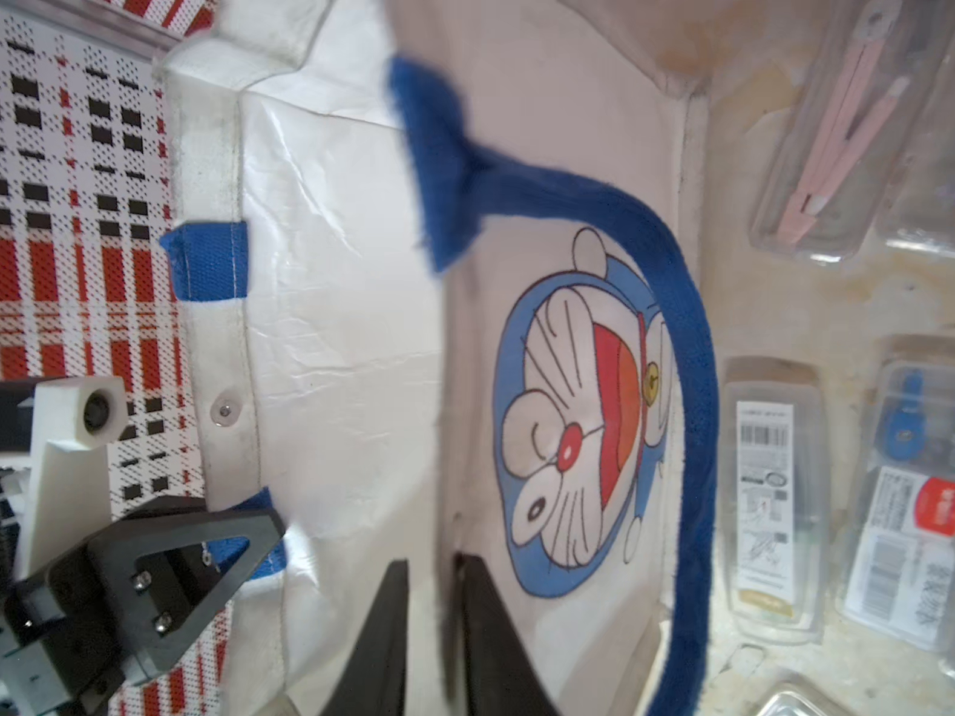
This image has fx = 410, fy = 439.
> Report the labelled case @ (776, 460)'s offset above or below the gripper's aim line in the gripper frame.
Down by 0.064 m.
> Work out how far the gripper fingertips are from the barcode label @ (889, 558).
~0.265 m.
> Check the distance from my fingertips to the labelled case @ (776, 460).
~0.244 m.
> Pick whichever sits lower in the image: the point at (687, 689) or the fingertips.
The point at (687, 689).
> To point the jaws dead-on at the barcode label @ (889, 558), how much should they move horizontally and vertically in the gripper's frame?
Right by 0.236 m and down by 0.088 m.
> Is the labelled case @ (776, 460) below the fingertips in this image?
No.
